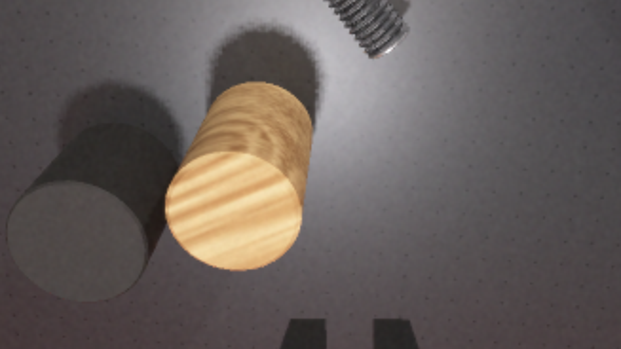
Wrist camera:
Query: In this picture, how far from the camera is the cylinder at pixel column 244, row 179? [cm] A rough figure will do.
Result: Around 18 cm.
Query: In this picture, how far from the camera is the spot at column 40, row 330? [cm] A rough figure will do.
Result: Around 28 cm.
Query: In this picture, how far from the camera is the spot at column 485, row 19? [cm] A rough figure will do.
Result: Around 21 cm.
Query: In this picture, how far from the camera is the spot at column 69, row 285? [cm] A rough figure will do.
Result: Around 22 cm.
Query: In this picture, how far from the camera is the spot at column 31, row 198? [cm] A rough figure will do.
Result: Around 20 cm.
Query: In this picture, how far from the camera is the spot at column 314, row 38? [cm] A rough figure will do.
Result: Around 22 cm.
